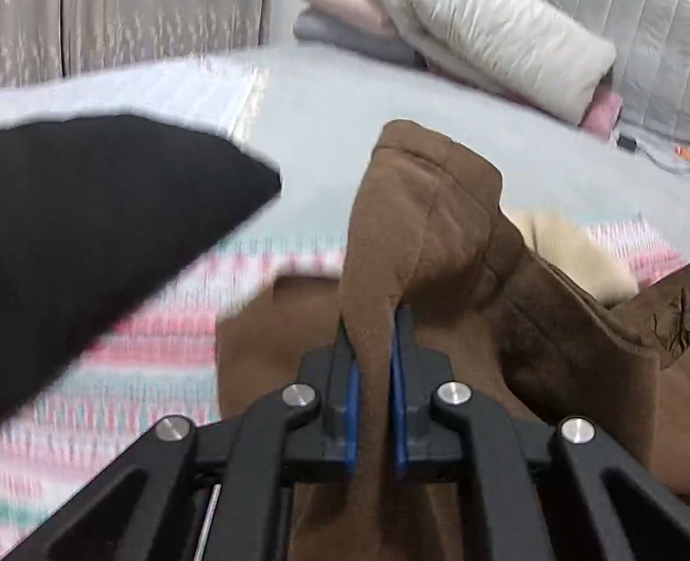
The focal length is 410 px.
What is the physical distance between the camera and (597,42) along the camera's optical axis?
40.79 inches

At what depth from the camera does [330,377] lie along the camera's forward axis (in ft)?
0.291

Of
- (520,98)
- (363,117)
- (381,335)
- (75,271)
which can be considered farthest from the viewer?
(520,98)

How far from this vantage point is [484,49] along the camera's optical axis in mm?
1096

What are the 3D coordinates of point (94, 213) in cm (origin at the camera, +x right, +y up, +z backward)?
(-24.7, 5.5, -34.0)

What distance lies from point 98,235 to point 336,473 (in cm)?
35.3

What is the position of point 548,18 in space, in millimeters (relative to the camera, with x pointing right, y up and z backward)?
(702, 886, -1055)

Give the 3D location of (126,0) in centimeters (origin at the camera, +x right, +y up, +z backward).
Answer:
(-113.8, 131.4, -144.4)

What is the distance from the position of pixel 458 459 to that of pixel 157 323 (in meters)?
0.330

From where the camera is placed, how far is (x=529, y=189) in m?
0.681

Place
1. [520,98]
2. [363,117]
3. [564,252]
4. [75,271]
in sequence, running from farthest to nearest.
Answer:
1. [520,98]
2. [363,117]
3. [564,252]
4. [75,271]

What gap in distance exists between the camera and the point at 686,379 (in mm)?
215

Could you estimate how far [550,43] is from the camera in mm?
1032

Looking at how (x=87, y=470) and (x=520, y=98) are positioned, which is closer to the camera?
(x=87, y=470)

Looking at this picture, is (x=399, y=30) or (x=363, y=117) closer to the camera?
(x=363, y=117)

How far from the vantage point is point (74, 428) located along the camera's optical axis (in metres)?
0.248

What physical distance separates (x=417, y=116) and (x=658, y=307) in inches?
29.74

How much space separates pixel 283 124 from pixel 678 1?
1659mm

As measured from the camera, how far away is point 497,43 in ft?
3.509

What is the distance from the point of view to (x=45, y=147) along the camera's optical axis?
0.357m

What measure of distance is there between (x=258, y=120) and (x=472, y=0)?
0.886m

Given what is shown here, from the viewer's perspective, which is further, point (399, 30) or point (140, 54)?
point (140, 54)

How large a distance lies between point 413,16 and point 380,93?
40.7cm
